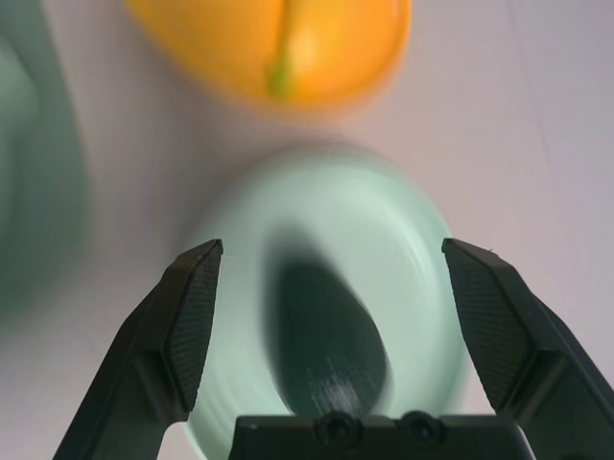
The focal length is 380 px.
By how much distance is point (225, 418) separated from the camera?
7.43 inches

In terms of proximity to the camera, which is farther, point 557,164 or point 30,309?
point 557,164

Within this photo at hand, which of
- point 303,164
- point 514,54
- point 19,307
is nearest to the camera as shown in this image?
point 19,307

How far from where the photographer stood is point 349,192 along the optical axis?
22.5cm

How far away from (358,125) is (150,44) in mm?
126

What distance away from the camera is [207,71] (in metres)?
0.20

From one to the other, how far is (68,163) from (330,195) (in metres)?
0.13

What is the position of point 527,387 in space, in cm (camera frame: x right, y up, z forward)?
(4.8, -3.4, 8.0)

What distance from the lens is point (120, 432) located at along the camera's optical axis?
0.07 meters

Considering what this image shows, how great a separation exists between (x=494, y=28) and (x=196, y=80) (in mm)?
253

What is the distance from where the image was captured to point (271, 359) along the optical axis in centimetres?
19.8

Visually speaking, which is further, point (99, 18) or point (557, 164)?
point (557, 164)

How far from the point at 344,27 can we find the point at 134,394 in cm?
22.5

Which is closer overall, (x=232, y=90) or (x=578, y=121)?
(x=232, y=90)

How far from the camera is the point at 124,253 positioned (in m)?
0.18

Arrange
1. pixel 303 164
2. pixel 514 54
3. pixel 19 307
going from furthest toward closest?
1. pixel 514 54
2. pixel 303 164
3. pixel 19 307

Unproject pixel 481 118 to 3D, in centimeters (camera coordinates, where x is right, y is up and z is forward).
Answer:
(13.6, 8.5, 28.5)

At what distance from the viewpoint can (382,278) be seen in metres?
0.23

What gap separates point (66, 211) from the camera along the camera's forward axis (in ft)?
0.55

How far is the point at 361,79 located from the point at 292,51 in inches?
1.88

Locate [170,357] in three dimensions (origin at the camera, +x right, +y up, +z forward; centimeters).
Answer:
(-2.8, -2.7, 7.9)

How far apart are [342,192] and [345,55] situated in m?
0.09

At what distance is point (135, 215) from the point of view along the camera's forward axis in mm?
182
